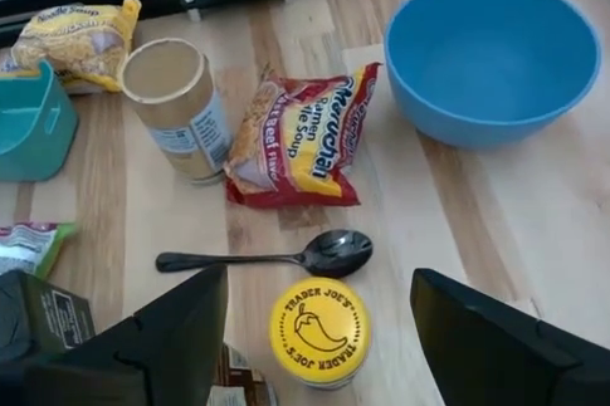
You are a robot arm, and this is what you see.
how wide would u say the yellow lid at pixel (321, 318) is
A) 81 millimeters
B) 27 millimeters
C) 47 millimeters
C
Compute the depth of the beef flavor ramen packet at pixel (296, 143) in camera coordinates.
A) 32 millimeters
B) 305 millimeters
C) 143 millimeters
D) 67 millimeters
B
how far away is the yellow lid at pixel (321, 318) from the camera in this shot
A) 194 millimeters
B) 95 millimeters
A
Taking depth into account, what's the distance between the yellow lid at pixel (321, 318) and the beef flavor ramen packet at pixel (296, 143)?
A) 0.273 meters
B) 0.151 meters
B
